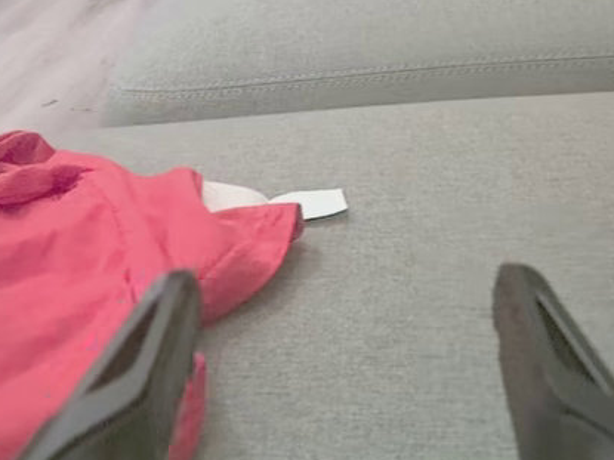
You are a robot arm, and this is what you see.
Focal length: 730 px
Question: What's the distance to the spot at pixel (x=304, y=300) from the camera position? Tell me briefly.
Answer: The depth is 26.8 cm.

Question: Is the spot at pixel (x=450, y=96) farther from the camera than the spot at pixel (x=253, y=264)? Yes or no?
Answer: Yes.

Question: Give me the depth of the spot at pixel (x=145, y=253). Tell me briefly.
Answer: 25.6 cm or so.

Question: From where this photo was taken, how far away is the spot at pixel (x=324, y=150)? Tell me briefly.
Answer: Estimated at 37.5 cm.

Question: Need to know the nearer one: the spot at pixel (x=117, y=227) or the spot at pixel (x=423, y=129). Tell me briefly.
Answer: The spot at pixel (x=117, y=227), by the look of it.

Question: How distant is the spot at pixel (x=423, y=129) from the spot at pixel (x=324, y=150)? Tell me briefly.
Answer: About 5.6 cm, straight-line.

